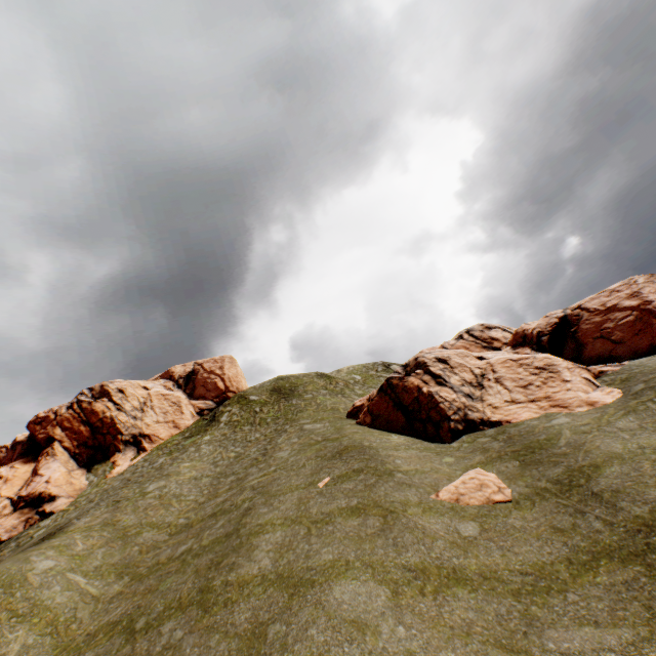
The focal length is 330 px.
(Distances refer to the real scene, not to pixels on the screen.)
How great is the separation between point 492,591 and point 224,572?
29.5 feet

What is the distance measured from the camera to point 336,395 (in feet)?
131

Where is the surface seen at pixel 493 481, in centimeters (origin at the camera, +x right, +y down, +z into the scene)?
(693, 642, 1373)

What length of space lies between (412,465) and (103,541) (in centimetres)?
1772

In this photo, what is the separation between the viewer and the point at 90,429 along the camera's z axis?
38.6 m

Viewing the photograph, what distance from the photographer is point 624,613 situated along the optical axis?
725 cm

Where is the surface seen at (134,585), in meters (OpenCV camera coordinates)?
(-8.39, 11.20, 14.25)

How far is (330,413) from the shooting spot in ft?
107

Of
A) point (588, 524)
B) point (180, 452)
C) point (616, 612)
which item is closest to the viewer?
point (616, 612)

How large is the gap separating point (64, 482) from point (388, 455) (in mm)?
33006

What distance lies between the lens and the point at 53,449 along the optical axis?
119 ft

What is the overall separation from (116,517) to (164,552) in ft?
23.5

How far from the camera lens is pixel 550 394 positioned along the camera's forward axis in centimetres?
1908

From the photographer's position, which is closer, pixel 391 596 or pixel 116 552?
pixel 391 596

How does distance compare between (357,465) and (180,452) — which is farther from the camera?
(180,452)

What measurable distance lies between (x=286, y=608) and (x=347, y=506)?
5057 mm

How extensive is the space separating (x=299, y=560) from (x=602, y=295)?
27.2 meters

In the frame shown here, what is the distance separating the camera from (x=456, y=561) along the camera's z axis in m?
10.1

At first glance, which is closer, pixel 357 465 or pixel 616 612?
pixel 616 612

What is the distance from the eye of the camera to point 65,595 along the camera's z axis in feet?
45.9

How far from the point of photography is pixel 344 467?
18062 mm

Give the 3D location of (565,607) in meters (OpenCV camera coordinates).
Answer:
(5.70, 6.71, 7.88)

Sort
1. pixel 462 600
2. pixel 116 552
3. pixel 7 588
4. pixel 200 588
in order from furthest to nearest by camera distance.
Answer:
pixel 116 552, pixel 7 588, pixel 200 588, pixel 462 600
